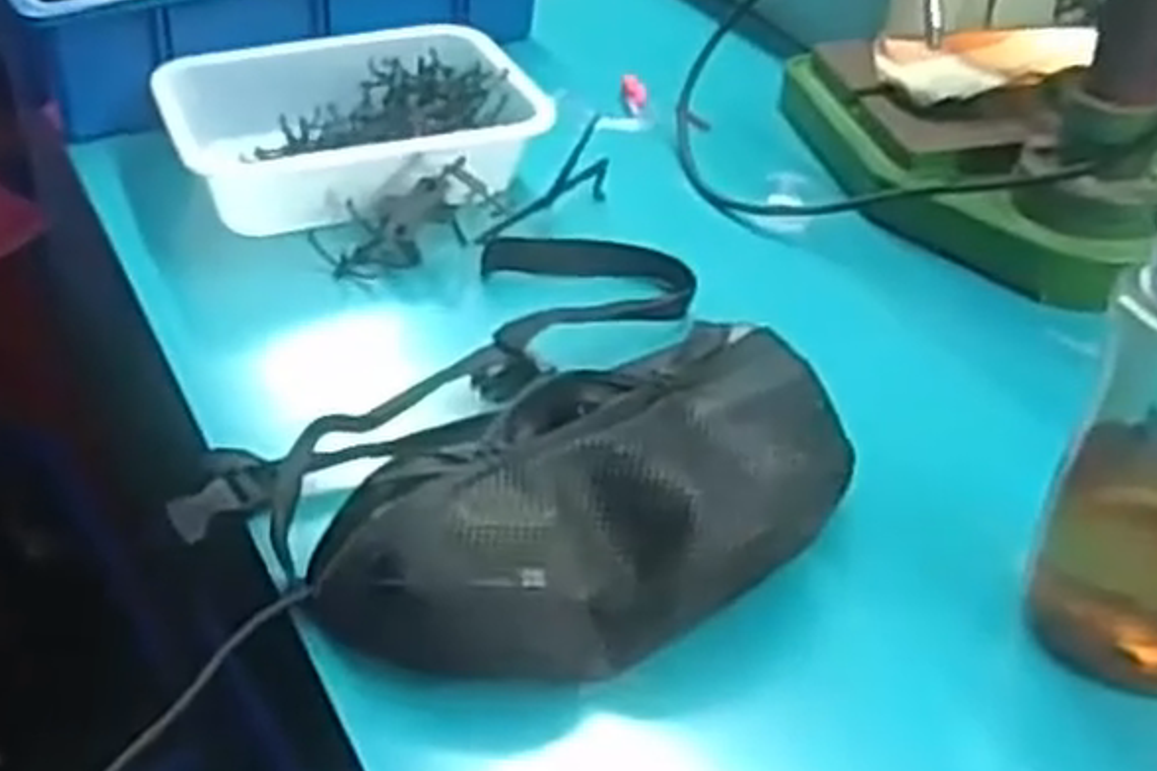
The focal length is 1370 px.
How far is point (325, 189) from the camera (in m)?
0.904
